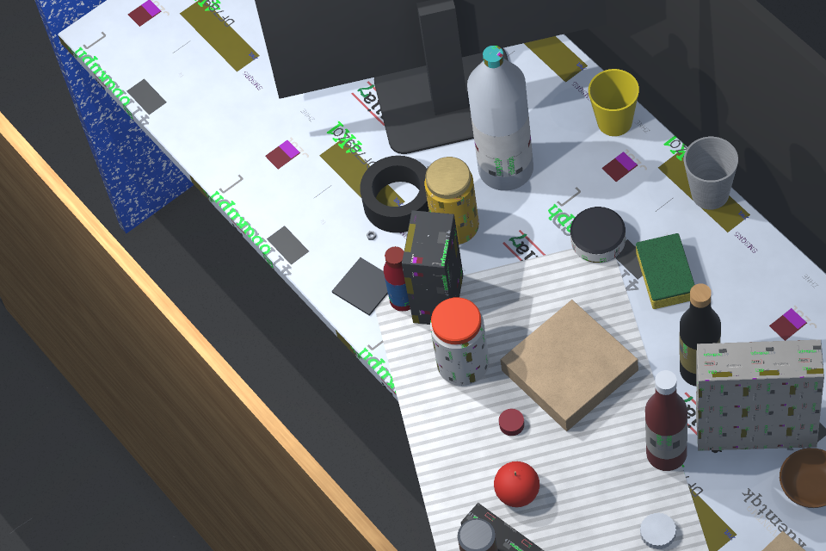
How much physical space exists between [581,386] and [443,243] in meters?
0.296

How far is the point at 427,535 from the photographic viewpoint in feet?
14.170

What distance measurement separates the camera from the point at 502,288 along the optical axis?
381.7cm

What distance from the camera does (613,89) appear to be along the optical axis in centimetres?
392.9

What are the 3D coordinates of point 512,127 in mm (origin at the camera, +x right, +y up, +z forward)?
(151, 224, 3760)

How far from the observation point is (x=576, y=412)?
3.660m

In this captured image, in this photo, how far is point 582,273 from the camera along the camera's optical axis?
3818mm

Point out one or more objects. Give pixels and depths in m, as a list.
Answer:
- bottle (396, 279): 3.731 m
- monitor (408, 52): 3.865 m

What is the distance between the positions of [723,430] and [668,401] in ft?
0.500

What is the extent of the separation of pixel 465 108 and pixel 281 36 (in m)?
0.368

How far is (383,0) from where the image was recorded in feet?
12.265

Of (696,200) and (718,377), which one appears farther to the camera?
(696,200)

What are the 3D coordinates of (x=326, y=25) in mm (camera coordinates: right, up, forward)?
(-131, 379, 3762)

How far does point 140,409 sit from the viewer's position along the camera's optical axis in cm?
401.4

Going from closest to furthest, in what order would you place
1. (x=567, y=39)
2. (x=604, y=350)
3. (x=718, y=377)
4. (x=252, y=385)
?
(x=718, y=377), (x=604, y=350), (x=567, y=39), (x=252, y=385)

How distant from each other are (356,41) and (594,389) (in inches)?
25.67

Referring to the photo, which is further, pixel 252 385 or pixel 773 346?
pixel 252 385

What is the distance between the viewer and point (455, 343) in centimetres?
362.7
